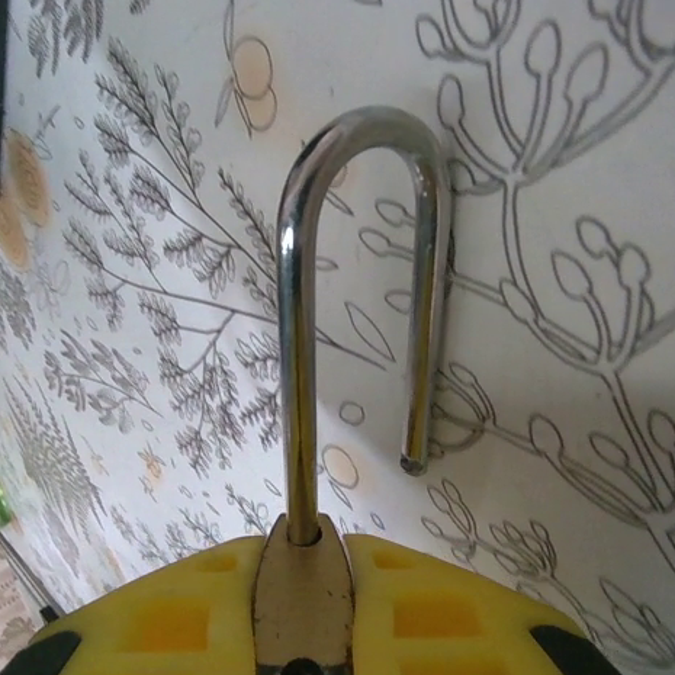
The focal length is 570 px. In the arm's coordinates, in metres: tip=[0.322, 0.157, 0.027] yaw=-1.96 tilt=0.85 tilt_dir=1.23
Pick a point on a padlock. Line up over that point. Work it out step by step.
Padlock: at (301, 610)
Where the gripper would land: (374, 513)
Gap right in the image ≈ 0.014 m, after correcting for the viewing angle (in raw pixels, the point is left of the landing spot)
Gap up in the image ≈ 0.016 m, after correcting for the viewing angle (in raw pixels, the point is below the landing spot)
Image right, in the arm's axes = (cos(yaw), sin(yaw)) = (cos(-1.96), sin(-1.96)) = (-0.379, -0.925)
Image up, in the arm's axes = (-sin(yaw), cos(yaw)) = (0.925, -0.379)
Move = gap right × image right + gap up × image up = 0.014 × (-0.379, -0.925) + 0.016 × (0.925, -0.379) = (0.009, -0.019) m
New position = tip + move = (0.322, 0.157) + (0.009, -0.019) = (0.331, 0.138) m
Distance to move = √(0.009² + (-0.019)²) = 0.021 m
Lined up before the move (within 0.02 m)? 0.021 ≥ 0.02, so no
